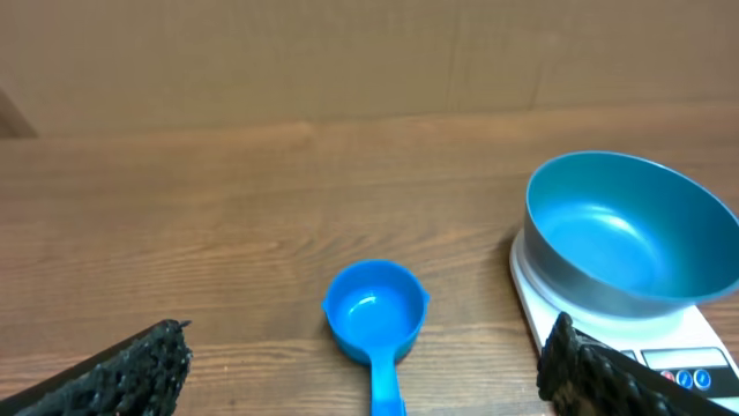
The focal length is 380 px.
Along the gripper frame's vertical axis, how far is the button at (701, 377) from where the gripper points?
18.4 cm down
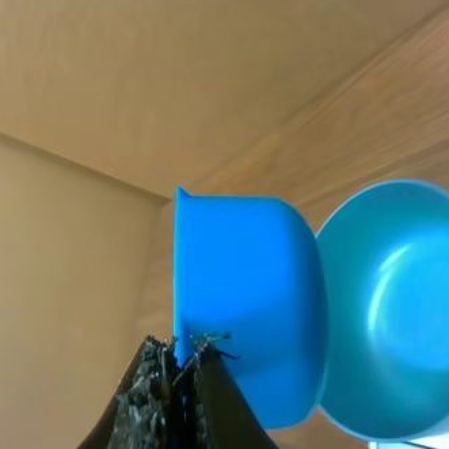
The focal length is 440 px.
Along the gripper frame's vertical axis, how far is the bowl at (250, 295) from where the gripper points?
1.0 cm up
